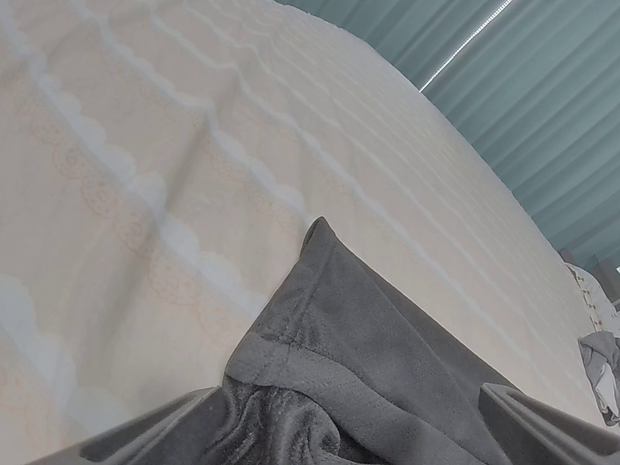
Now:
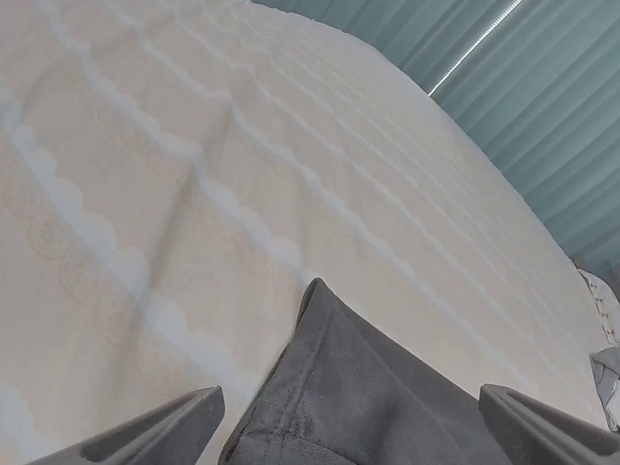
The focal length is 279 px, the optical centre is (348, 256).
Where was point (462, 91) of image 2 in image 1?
[453, 87]
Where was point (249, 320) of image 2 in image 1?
[257, 248]
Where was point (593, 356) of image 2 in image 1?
[581, 340]
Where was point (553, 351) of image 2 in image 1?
[542, 328]
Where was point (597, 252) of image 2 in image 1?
[584, 247]
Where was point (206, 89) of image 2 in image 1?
[214, 62]
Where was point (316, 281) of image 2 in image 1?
[319, 219]
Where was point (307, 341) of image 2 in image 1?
[311, 267]
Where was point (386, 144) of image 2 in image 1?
[379, 125]
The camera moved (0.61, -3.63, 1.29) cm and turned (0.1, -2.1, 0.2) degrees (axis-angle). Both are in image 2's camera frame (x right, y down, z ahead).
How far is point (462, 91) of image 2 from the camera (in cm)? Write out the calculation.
Same point in image 1: (453, 87)
Lens distortion: too large to triangulate
Depth ≈ 126.0 cm
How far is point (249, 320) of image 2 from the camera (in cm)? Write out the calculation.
Same point in image 1: (257, 248)
Lens distortion: small
Corrected for the turn = (257, 248) rotated by (-0.1, 2.1, -0.2) degrees = (268, 249)
Shift in y = 249 - 320 = -71 px
Pixels from centre = 249 - 256 = -7 px
Depth = (focal length * move down - pixels from centre * move ahead) / shift = (279 * (-3.63) - (-7) * 1.29) / (-71) = (-1012.77 - (-9.03)) / (-71) = -1003.74 / (-71) = 14.1 cm
